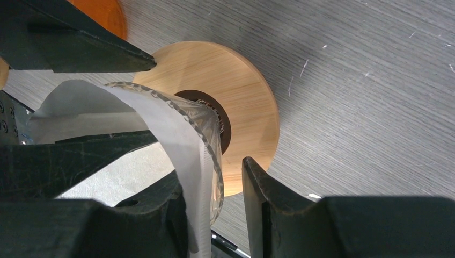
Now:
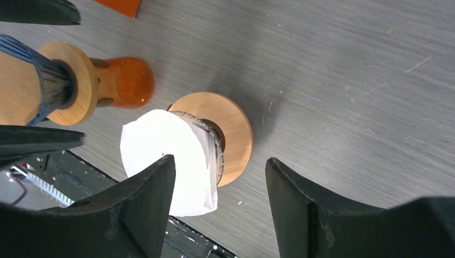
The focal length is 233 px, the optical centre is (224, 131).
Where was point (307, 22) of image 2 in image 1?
out of view
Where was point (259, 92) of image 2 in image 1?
[287, 45]
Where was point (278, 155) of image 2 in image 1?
[306, 142]
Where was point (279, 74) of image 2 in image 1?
[325, 15]
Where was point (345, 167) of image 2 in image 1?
[407, 169]
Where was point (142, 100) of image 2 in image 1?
hidden
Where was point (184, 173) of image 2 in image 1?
hidden
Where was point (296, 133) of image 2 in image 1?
[339, 114]
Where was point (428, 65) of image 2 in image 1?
out of view
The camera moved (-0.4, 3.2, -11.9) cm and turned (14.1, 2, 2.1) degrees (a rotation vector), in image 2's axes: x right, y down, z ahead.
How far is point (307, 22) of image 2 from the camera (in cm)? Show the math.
Same point in image 1: out of view, so can't triangulate
Estimated depth ≈ 31.1 cm
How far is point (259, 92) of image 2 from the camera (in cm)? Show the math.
Same point in image 1: (287, 45)
Lens distortion: small
Corrected for the turn = (287, 45) rotated by (-14.1, -2, -2.1) degrees = (273, 104)
Disparity in x = 273 - 259 = 14 px
Pixels from centre = 273 - 224 = 49 px
Depth = (focal length · move right - pixels from centre · move ahead) / disparity = (233 · (-0.4) - 49 · (-11.9)) / 14 = (-93.2 - (-583.1)) / 14 = 489.9 / 14 = 35.0 cm
